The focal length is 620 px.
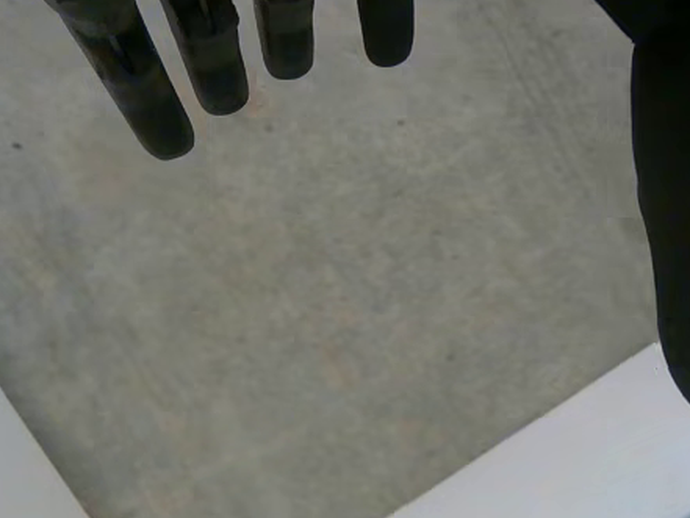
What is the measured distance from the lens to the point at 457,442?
0.59 m

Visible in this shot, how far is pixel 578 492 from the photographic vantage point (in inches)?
17.09

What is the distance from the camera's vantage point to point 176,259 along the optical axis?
582 millimetres

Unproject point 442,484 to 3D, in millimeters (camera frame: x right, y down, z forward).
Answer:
(94, 219, 577)

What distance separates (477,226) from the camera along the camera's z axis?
1.945 feet

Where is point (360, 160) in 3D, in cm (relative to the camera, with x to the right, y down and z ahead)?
(1.6, -9.3, 58.9)

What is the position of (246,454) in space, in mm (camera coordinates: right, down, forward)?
(-92, 185, 579)

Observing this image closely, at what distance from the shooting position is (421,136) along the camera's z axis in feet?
1.94

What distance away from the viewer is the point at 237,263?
58.3 cm

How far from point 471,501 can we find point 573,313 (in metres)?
0.21

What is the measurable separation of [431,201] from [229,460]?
31.1cm

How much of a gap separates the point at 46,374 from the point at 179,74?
29.7 centimetres

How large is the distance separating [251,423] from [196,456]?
0.191 feet

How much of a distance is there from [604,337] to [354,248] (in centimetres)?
26.8

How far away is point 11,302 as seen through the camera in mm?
576

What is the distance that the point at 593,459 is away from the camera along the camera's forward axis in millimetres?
462

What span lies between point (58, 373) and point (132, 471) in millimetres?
112

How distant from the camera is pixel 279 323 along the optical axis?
22.97 inches
